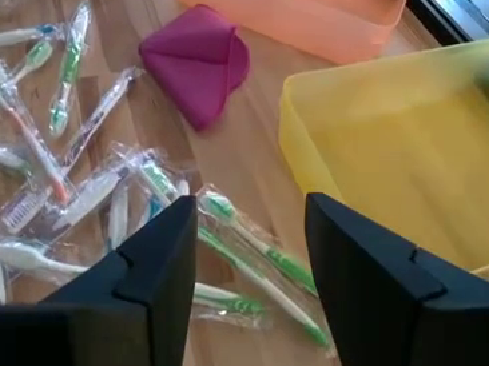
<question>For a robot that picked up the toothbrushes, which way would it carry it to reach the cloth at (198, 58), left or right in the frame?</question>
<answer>right</answer>
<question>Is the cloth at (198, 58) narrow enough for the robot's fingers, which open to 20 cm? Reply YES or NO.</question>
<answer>YES</answer>
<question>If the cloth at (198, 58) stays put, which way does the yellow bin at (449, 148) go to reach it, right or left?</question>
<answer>left</answer>
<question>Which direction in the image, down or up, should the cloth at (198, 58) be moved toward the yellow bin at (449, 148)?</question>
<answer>down</answer>
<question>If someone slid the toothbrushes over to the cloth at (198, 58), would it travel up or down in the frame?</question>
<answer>up</answer>
